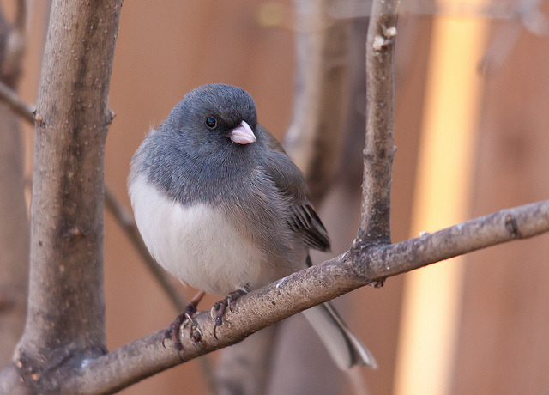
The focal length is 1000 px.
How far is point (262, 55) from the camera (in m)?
0.53
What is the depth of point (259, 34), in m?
0.52
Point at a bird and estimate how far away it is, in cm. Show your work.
Pixel: (228, 209)
Endpoints: (169, 114), (344, 369)
Apparent size = sqrt((344 - 169)**2 + (369 - 114)**2) = 309 px
Physical size ~ 11.8 cm
Depth = focal length * physical size / apparent size = 1000 * 11.8 / 309 = 38.2 cm
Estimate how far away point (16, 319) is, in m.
0.40
